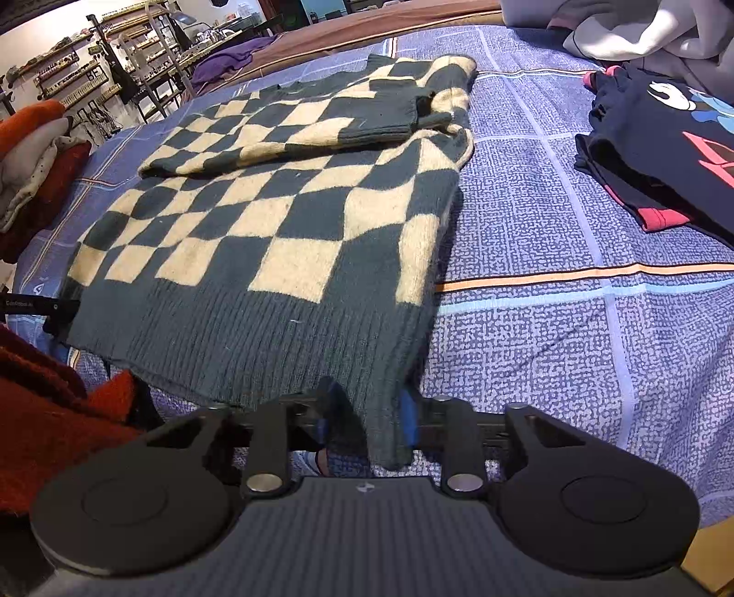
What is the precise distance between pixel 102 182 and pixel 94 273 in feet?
1.265

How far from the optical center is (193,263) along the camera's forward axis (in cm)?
24.3

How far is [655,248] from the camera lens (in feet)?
0.487

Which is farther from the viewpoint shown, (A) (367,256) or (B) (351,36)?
(B) (351,36)

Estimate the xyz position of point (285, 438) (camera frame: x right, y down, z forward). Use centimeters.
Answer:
(-2.0, 3.1, 7.3)

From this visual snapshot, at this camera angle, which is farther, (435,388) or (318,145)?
(318,145)

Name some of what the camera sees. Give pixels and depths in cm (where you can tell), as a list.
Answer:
- red knit (46, 413)
- sweater (275, 220): 24.2 cm
- folded navy printed garment (664, 137)

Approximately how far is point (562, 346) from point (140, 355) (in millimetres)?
262

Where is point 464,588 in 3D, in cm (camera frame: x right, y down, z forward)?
(1.3, 3.8, 3.3)

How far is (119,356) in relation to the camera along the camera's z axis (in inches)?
8.20

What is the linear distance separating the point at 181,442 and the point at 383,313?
11.0 centimetres

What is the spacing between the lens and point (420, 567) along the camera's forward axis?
37 millimetres

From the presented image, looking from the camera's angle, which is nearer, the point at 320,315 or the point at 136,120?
the point at 320,315

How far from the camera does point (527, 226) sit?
0.188 metres

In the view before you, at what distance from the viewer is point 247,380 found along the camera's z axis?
170mm

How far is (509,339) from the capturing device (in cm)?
15.2

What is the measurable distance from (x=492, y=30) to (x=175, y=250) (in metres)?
0.522

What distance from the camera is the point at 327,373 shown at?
0.158 metres
